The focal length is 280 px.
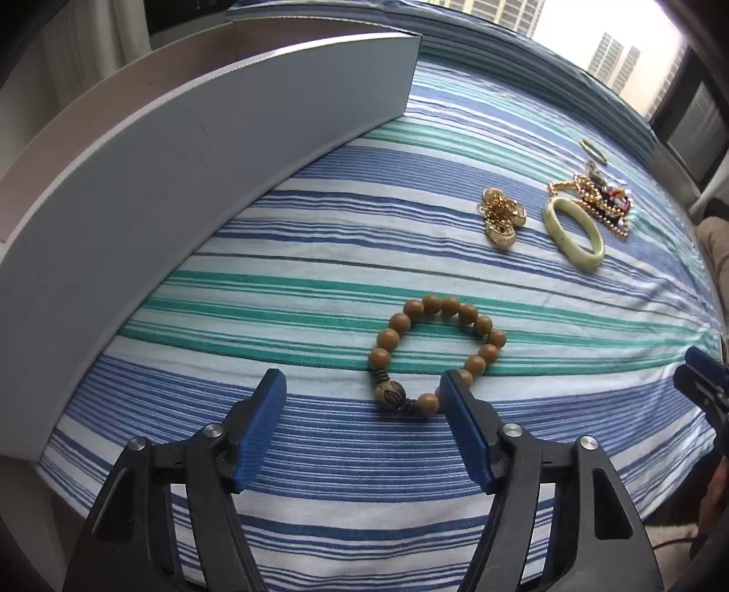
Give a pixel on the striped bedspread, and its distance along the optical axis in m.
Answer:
(319,255), 0.162 m

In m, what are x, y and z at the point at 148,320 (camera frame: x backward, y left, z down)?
(-0.132, 0.128, 0.011)

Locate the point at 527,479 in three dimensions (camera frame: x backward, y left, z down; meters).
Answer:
(-0.052, -0.042, 0.046)

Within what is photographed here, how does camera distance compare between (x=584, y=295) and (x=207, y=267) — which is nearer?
(x=207, y=267)

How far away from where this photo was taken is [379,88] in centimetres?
19.0

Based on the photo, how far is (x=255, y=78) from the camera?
10.5 centimetres

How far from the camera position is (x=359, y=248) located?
16.7 cm

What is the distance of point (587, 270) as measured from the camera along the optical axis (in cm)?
18.7

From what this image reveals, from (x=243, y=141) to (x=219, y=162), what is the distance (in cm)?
1.8

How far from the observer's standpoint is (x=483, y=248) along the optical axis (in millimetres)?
180

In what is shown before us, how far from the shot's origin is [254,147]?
14.2 cm

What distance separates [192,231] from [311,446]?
0.451ft

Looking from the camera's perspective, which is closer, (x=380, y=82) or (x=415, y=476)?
(x=415, y=476)

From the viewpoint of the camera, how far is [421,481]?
4.47 inches

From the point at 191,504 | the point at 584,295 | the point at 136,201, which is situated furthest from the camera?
the point at 584,295

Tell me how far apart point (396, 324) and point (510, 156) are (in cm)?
24.4

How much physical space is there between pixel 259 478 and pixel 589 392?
0.208 metres

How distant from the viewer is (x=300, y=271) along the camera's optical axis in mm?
156
